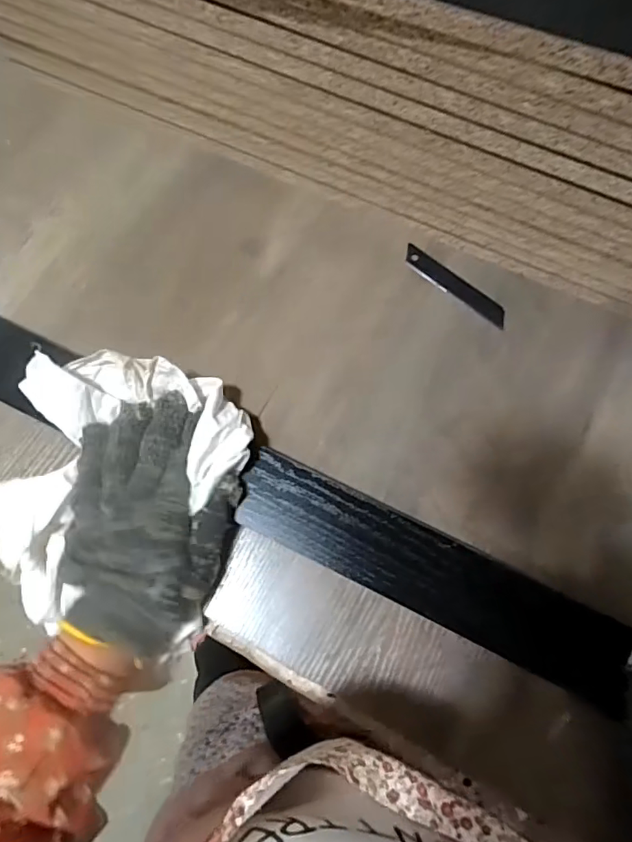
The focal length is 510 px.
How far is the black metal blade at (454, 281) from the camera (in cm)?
42.1
